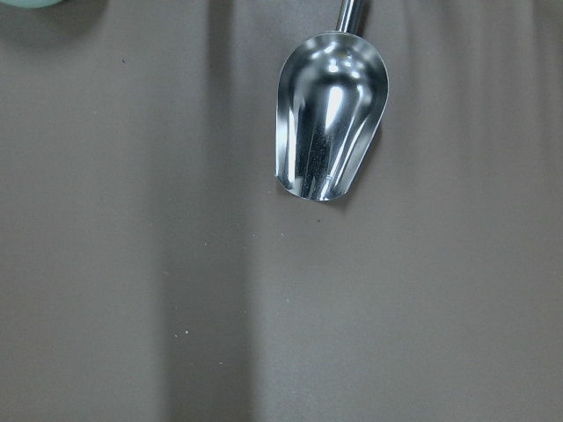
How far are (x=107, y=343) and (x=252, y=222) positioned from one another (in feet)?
0.600

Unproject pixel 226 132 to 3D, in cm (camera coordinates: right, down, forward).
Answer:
(-5.5, -7.6, 40.0)

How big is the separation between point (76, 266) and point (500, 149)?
0.426 m

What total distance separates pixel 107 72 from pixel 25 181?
13.6 centimetres

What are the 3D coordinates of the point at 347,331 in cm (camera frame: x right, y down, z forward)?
(6.2, 11.6, 38.7)

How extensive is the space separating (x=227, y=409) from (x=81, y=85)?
350 millimetres

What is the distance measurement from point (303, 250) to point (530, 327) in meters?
0.224

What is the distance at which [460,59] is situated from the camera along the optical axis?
0.393 metres

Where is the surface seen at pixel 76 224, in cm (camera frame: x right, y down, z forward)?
(-20.4, 1.5, 40.2)

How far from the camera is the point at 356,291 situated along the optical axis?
1.275ft

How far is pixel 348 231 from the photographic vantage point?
0.391 meters

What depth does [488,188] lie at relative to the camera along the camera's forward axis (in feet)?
1.270

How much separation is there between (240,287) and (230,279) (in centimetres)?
1.3

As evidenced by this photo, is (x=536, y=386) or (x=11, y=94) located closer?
(x=536, y=386)

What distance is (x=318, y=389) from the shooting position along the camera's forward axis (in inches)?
15.19

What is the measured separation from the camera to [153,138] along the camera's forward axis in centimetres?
40.3

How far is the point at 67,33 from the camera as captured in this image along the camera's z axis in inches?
16.17

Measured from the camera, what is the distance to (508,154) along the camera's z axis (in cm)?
38.8

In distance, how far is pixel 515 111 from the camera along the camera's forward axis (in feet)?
1.276
